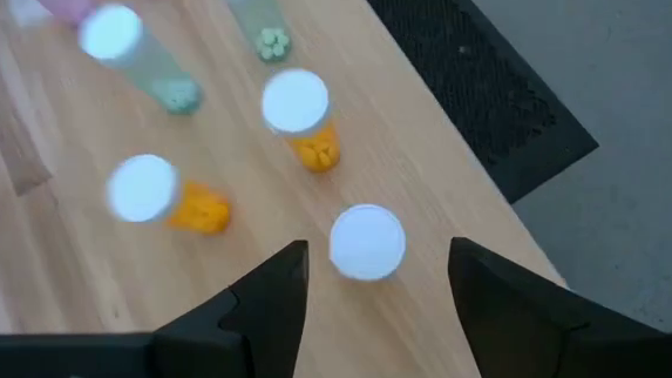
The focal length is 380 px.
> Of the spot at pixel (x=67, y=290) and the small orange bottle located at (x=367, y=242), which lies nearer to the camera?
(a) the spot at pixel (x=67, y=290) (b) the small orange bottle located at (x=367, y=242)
(b)
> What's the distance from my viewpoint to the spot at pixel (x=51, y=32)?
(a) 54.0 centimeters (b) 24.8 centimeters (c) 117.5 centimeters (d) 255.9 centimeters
(b)
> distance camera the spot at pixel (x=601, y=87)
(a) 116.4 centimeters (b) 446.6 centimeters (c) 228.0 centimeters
(a)
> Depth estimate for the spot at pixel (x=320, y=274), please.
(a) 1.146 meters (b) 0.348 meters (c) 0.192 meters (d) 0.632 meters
(c)
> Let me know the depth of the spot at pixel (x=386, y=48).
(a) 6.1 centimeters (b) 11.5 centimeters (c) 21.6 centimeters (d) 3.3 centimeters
(c)
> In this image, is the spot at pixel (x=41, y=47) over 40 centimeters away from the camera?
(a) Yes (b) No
(b)
